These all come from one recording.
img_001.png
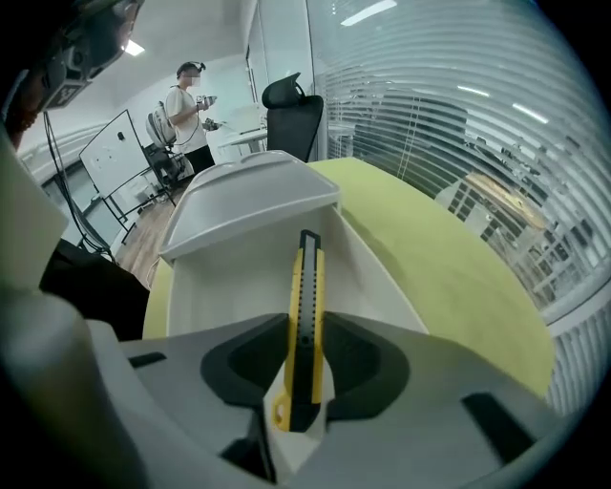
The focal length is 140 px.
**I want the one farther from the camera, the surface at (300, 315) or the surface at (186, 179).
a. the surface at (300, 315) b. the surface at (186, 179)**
b.

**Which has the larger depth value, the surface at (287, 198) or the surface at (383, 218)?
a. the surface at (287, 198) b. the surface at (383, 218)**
b.

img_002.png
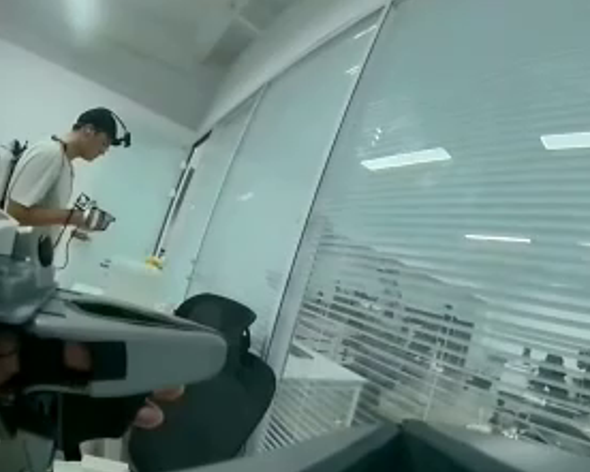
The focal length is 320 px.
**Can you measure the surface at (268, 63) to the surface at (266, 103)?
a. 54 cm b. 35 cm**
a.

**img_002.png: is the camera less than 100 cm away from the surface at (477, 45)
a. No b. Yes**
b.

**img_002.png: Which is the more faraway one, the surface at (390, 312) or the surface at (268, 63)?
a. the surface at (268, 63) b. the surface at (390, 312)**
a.

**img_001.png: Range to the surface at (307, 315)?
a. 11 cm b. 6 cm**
a.

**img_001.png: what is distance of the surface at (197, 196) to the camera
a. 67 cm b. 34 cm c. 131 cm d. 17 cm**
d.

